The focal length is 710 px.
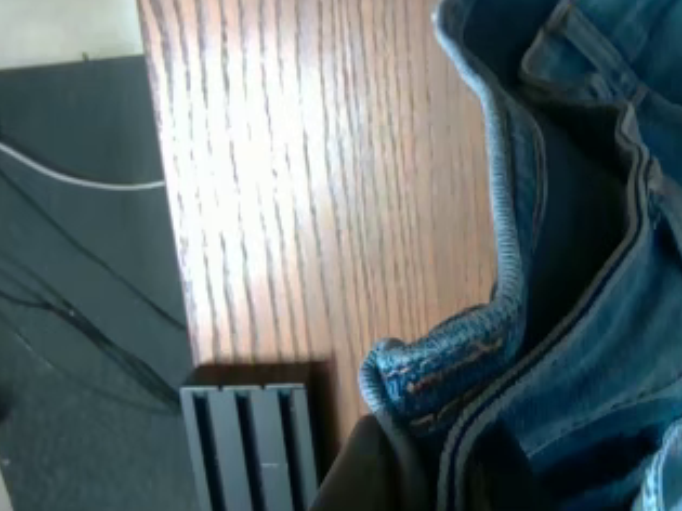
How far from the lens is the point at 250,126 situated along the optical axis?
1.031ft

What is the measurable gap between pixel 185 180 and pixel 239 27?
0.074m

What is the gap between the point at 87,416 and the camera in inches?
55.42

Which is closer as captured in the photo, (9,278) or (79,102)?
(79,102)

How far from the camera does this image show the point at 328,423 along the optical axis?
0.352 m

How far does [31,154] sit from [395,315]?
1.106m

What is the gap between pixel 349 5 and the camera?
0.951 ft

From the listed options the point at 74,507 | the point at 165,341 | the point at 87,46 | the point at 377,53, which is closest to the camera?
the point at 377,53

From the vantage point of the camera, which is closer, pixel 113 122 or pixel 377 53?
pixel 377 53

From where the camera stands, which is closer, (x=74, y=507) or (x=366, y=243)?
(x=366, y=243)

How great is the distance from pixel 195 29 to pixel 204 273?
11.1 cm

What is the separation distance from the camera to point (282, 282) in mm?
334

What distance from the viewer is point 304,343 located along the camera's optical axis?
0.342 metres

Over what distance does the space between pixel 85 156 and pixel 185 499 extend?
0.668 meters

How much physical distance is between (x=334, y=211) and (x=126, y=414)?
117.9 centimetres

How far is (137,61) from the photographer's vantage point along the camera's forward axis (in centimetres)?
117.7

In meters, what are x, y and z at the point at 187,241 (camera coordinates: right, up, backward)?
(-0.070, 0.007, -0.337)

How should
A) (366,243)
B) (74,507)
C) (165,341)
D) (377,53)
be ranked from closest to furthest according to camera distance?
1. (377,53)
2. (366,243)
3. (165,341)
4. (74,507)

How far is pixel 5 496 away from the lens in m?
1.510

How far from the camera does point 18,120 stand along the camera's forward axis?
4.110ft

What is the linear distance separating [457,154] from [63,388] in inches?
49.87

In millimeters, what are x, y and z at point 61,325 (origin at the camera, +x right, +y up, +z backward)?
(-499, -124, -1357)

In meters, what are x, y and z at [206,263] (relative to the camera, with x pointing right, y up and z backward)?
(-0.061, -0.003, -0.338)
